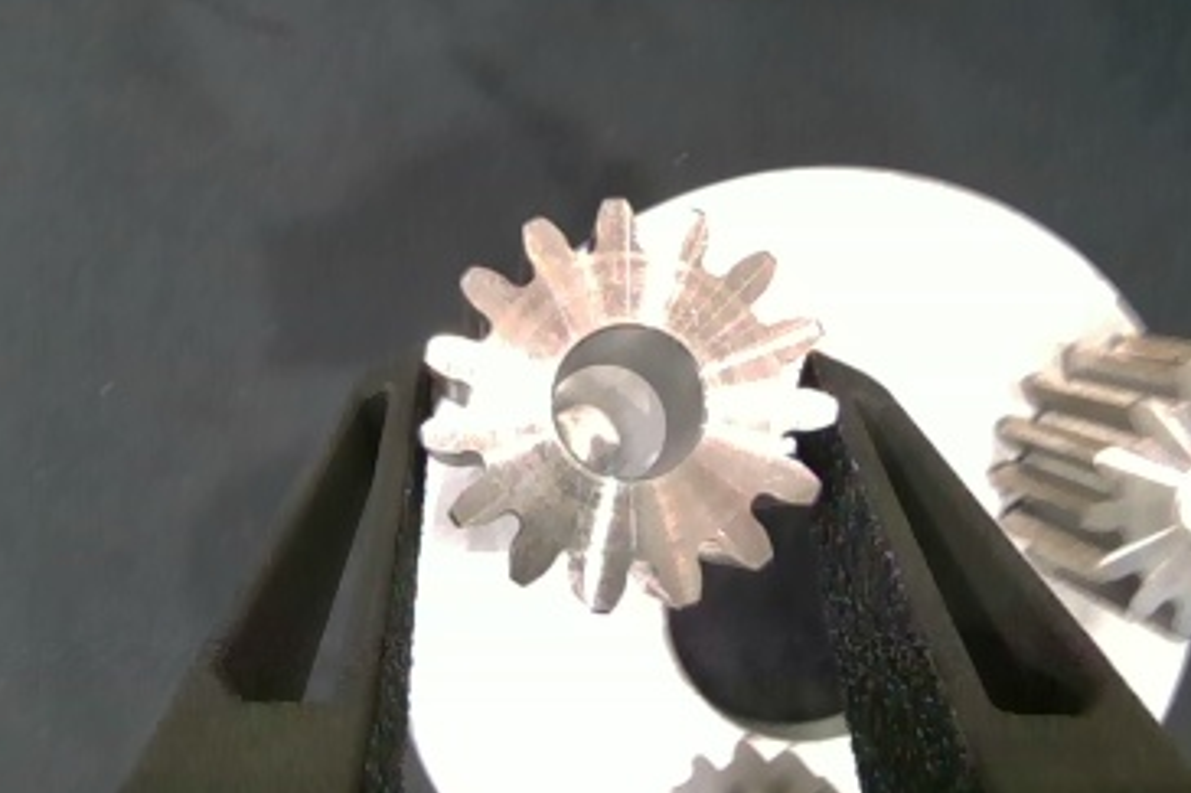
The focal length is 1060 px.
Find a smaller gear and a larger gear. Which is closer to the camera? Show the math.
Smaller gear: at (1169, 474), depth ≈ 15.3 cm
Larger gear: at (628, 409), depth ≈ 11.0 cm
Compare the depths: 11.0 < 15.3
Closer to the camera: larger gear
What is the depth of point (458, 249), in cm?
17.0
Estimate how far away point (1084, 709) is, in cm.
7.8
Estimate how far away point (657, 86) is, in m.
0.169
